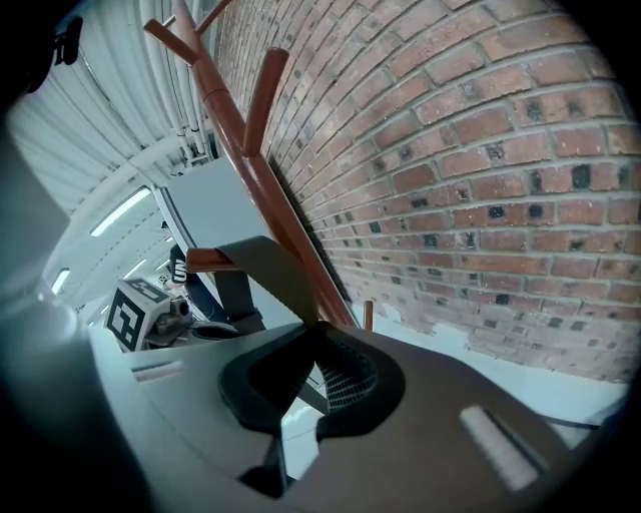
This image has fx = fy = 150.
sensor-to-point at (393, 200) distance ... 38.6 cm.
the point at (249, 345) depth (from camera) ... 6.9 cm.
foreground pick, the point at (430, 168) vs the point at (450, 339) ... The point at (430, 168).
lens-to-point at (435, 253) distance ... 36.4 cm.
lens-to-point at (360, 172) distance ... 41.4 cm.
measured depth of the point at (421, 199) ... 32.0 cm.
